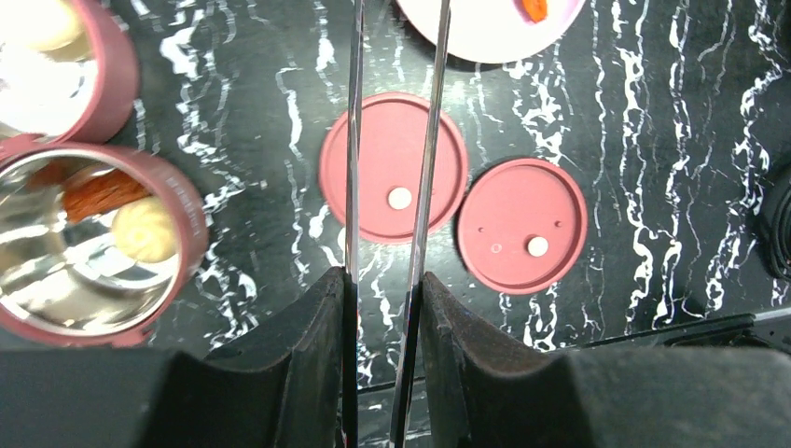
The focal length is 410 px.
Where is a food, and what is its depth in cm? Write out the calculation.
Position in the image: (144, 229)
Edge pixels: (134, 202), (153, 262)
Size in the image = √((153 − 134)² + (262 − 202)²) = 63 px
Actual size ≈ 5.2 cm
Distance = focal length × actual size ÷ size in the image = 410 × 5.2 ÷ 63 = 33.8 cm
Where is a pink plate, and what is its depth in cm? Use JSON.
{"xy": [495, 36], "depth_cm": 38.7}
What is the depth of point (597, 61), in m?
0.417
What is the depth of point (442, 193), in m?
0.410
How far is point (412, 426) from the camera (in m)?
0.463
